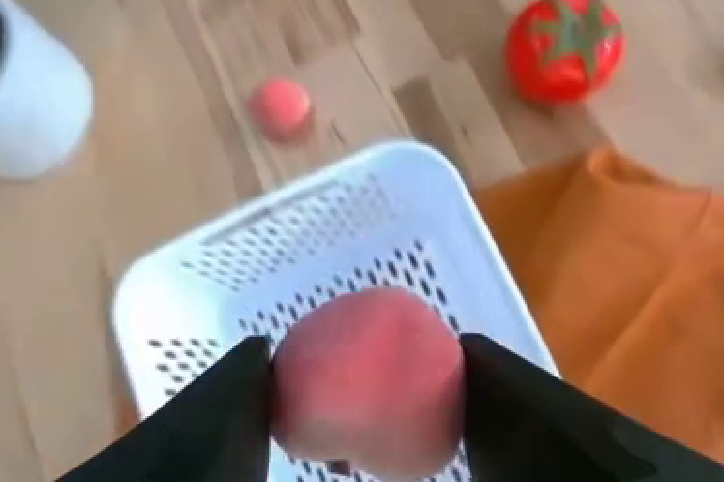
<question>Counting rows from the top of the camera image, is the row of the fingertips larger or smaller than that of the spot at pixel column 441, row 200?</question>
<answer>larger</answer>
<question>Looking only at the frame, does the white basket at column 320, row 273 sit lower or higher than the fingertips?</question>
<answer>higher</answer>
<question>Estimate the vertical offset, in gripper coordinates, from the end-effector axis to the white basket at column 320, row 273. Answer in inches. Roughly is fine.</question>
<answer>down 3 in</answer>
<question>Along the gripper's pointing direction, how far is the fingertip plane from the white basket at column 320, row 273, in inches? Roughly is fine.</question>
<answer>8 in</answer>
